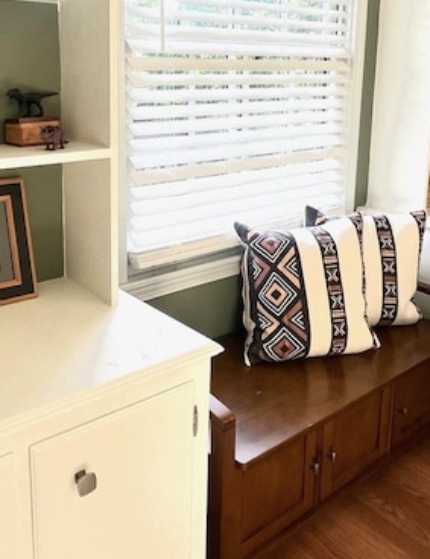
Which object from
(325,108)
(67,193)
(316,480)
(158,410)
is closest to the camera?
(158,410)

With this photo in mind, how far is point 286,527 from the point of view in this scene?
5.62 ft

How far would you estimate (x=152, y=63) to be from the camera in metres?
1.46

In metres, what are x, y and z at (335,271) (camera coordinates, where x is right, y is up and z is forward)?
(0.37, 0.05, 1.85)

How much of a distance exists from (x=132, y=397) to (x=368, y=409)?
0.98m

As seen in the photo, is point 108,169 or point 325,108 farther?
point 325,108

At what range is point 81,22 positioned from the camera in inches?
44.4

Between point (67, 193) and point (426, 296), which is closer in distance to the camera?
point (67, 193)

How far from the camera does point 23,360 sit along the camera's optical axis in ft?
3.47

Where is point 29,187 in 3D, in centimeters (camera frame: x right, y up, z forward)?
(-48, 23, 130)

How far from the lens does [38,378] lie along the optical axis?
1006mm

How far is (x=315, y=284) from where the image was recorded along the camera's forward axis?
5.94ft

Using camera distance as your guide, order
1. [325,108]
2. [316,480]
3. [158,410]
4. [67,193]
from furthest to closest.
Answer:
[325,108] > [316,480] > [67,193] > [158,410]

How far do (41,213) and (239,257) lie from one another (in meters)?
0.80

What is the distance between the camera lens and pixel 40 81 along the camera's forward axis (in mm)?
1221

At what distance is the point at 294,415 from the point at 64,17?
1.24m

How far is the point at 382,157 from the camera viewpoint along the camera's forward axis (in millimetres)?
2284

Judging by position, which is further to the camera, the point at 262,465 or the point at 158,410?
the point at 262,465

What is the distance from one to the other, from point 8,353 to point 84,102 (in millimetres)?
589

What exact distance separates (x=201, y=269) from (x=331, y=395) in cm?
51

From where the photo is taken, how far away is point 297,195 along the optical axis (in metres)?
2.12

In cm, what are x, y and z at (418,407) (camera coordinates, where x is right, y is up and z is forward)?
(65, -38, 210)

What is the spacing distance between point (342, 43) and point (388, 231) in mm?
743
